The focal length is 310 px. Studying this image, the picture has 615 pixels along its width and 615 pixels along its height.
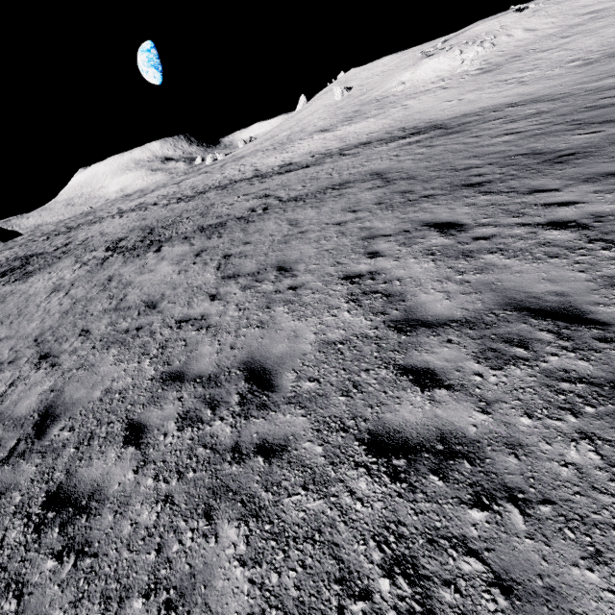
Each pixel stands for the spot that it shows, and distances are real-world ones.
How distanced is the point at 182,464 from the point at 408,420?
8.94 feet

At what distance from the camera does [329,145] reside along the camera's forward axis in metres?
32.9

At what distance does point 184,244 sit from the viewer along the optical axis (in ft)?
47.5

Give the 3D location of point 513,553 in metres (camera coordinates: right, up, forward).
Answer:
(1.43, -1.70, 2.13)

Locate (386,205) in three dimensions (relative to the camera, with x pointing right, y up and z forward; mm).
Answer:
(2657, 3430, 10305)

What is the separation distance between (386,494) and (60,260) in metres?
27.5

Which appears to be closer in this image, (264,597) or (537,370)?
(264,597)

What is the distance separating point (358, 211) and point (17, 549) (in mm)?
10593

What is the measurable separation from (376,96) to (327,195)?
1712 inches

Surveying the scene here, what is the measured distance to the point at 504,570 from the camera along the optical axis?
2074 millimetres

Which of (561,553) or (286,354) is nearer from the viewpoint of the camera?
(561,553)

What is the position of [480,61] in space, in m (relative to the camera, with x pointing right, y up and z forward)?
(20.62, 29.19, 36.56)

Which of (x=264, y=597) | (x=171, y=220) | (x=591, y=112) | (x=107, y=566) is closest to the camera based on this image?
(x=264, y=597)

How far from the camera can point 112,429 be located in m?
4.73

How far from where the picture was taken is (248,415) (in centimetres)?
409

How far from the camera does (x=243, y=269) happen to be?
30.1ft

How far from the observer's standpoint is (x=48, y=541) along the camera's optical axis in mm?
3359

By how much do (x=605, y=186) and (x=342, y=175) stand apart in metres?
12.5

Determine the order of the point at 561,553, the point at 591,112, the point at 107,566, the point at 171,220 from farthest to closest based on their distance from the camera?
the point at 171,220 → the point at 591,112 → the point at 107,566 → the point at 561,553

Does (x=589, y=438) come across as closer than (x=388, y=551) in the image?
No

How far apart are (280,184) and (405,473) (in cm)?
2123

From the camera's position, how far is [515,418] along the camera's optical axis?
2957 millimetres

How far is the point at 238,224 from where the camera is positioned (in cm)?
1466
